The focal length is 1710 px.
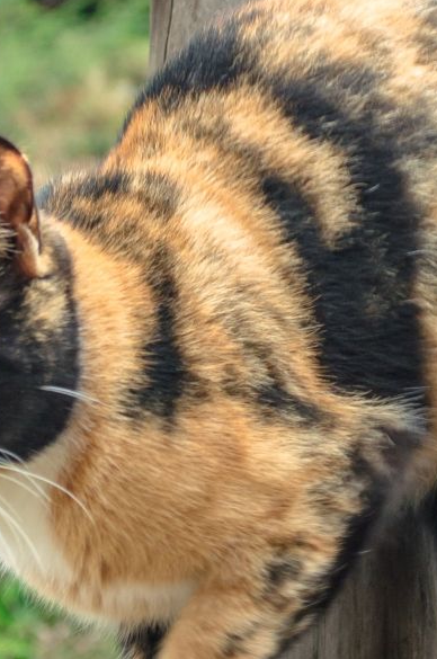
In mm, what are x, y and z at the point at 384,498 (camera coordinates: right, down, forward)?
(227, 230, 2339)

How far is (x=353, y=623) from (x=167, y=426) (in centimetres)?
56

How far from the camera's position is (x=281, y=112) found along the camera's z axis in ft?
7.97

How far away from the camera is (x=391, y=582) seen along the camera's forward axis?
261 cm

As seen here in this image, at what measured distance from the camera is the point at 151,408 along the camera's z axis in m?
2.21

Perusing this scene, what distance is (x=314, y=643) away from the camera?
2556 millimetres

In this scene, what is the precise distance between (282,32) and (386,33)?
0.51 ft

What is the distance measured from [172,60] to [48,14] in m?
5.66

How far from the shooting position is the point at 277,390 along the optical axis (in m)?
2.23

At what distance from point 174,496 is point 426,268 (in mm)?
482

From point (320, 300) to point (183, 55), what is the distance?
49cm

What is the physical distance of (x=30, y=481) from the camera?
2289mm

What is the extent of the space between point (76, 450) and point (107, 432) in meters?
0.06

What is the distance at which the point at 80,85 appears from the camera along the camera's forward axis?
26.2 feet

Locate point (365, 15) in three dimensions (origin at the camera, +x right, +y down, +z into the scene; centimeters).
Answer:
(22, -46, 250)

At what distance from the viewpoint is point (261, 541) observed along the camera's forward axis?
2203mm

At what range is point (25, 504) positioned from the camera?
2323mm

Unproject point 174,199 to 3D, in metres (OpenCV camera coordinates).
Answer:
(-0.06, -0.18, 2.38)
